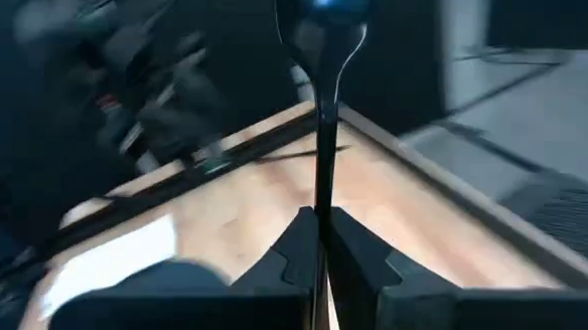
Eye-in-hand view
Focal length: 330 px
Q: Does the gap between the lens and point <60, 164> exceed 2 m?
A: No.
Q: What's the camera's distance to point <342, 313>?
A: 0.08 m.
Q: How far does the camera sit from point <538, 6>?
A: 2.35 m.
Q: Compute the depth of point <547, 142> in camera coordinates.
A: 1.68 m.
